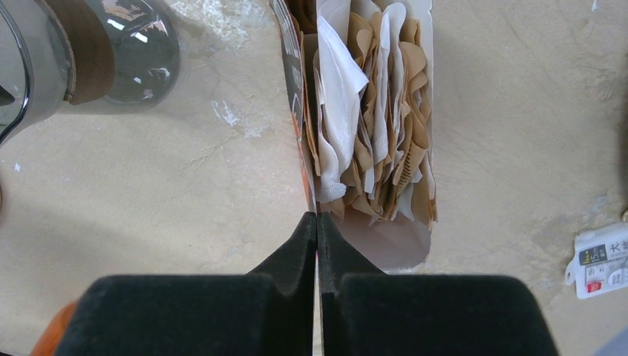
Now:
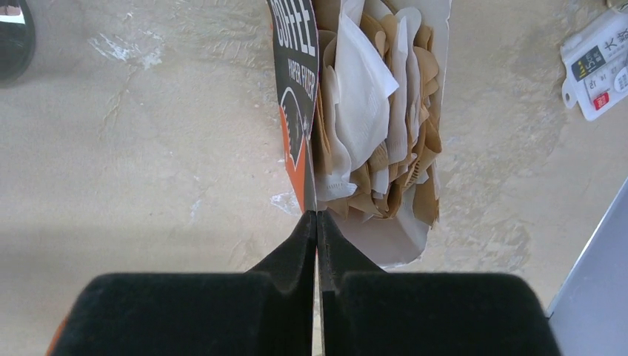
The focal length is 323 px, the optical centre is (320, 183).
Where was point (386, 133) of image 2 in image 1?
moved
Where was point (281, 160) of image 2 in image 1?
hidden
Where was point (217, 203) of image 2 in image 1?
[250, 256]
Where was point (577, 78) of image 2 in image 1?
[580, 263]
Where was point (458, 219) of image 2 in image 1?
hidden
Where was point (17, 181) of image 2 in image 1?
[94, 181]
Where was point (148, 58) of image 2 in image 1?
[251, 130]
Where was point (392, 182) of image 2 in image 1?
moved
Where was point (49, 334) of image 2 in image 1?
[47, 311]
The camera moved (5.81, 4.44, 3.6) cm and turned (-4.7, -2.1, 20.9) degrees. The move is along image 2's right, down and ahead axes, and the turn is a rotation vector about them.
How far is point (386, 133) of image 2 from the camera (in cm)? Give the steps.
In image 1: it moved, so can't triangulate
Depth by eye ~ 13.6 cm
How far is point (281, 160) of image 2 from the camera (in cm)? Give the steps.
In image 1: hidden, so can't triangulate
Depth by eye ~ 27.0 cm
